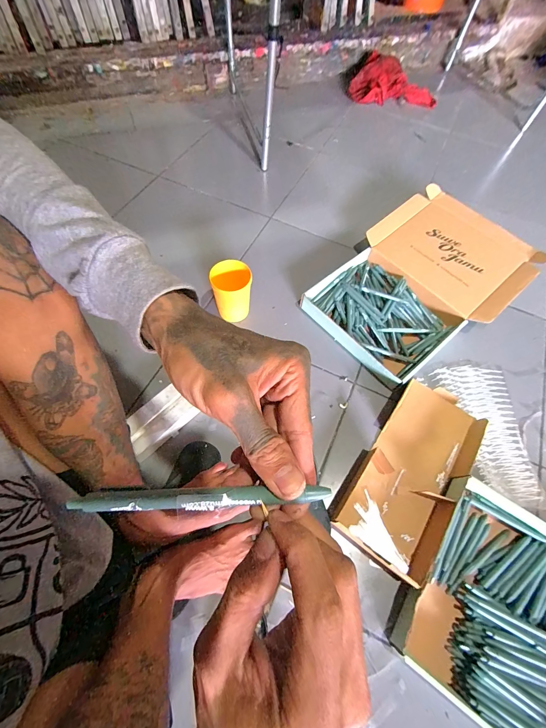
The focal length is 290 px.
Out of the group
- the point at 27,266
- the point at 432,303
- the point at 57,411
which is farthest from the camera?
the point at 432,303

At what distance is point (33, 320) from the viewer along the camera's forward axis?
23.0 cm

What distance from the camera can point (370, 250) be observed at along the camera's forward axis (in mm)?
777

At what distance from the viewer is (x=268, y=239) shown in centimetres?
84.3

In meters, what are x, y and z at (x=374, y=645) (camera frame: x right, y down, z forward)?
(0.159, 0.441, 0.458)

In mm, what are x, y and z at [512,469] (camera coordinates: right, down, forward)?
(478, 211, 586)

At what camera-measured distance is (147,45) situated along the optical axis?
1052 millimetres

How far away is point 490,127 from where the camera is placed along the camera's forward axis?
1.13 m

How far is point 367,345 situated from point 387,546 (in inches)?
15.36

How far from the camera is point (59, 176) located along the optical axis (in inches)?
8.11

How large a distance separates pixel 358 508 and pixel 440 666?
0.785ft

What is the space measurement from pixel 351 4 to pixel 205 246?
114.3 centimetres

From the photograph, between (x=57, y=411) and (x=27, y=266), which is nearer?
(x=27, y=266)

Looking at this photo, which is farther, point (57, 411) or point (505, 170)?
point (505, 170)

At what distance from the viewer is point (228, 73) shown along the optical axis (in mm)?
1113

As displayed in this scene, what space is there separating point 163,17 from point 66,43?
348mm

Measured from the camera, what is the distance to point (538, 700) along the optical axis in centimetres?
41.4

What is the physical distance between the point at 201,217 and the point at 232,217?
0.295 ft

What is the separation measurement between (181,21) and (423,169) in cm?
102.7

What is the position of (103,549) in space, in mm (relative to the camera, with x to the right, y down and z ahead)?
(-206, 226, 357)

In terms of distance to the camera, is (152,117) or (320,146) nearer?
(320,146)

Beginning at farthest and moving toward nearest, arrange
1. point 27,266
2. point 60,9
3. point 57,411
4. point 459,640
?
1. point 60,9
2. point 459,640
3. point 57,411
4. point 27,266

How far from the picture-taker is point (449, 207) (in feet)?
2.61
